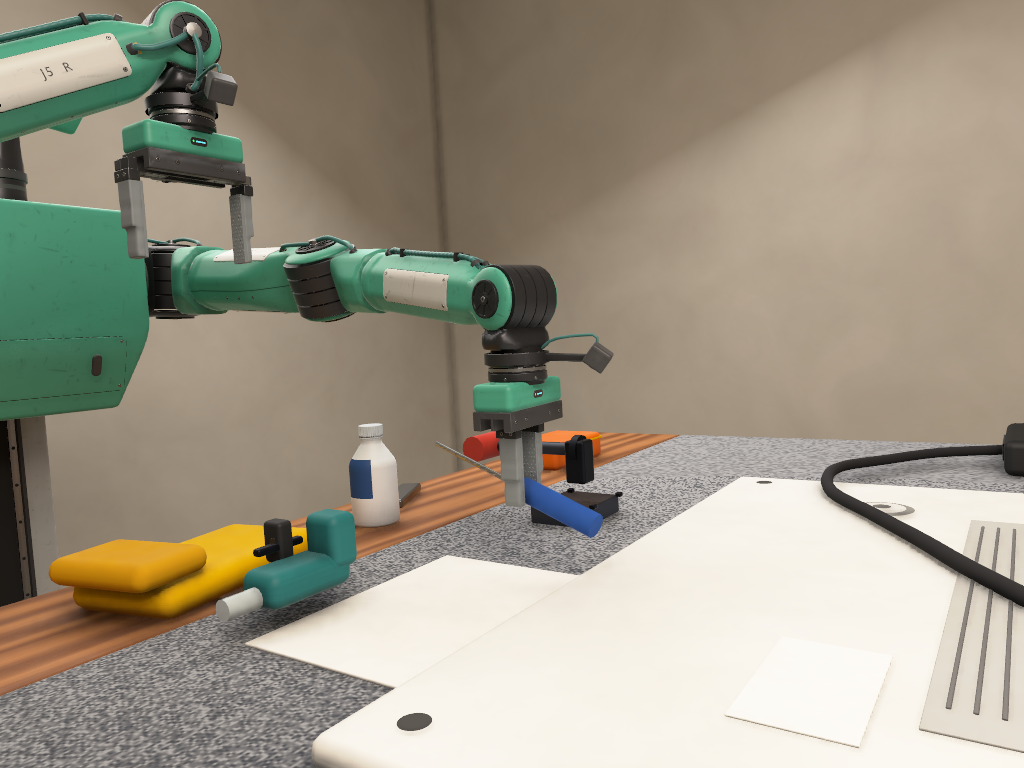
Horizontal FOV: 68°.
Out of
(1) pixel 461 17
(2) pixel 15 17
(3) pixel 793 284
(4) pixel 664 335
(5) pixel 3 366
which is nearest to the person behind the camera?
(5) pixel 3 366

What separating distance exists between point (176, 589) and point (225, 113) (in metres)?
2.114

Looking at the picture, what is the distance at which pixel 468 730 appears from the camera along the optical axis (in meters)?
0.457

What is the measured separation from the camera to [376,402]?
3013 millimetres

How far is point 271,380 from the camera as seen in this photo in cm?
259.5

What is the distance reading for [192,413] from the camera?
234.8cm

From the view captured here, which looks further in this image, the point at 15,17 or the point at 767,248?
the point at 767,248

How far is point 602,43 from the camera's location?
286.3cm

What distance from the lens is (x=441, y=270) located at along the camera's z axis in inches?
33.53

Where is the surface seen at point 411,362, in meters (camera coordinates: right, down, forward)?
(-0.421, -0.090, 3.186)

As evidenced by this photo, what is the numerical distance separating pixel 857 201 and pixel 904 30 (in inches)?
20.21

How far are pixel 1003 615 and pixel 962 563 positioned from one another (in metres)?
0.094

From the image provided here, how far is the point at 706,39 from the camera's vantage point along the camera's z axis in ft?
8.678

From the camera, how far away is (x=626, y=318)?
2908 mm

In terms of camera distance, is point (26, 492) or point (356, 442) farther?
point (356, 442)

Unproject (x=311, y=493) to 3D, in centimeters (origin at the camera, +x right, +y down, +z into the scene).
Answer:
(-72.2, 39.4, 273.6)

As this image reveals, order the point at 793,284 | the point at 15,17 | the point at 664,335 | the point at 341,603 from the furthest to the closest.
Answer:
the point at 664,335
the point at 793,284
the point at 15,17
the point at 341,603

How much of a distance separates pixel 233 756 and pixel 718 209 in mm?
2517

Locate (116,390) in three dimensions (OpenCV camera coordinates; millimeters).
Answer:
(-606, 10, 1164)

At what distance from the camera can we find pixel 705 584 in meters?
0.687

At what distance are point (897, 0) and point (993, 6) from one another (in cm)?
26.1

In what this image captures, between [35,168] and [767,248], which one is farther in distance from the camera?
[767,248]

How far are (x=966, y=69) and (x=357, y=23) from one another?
211.2cm
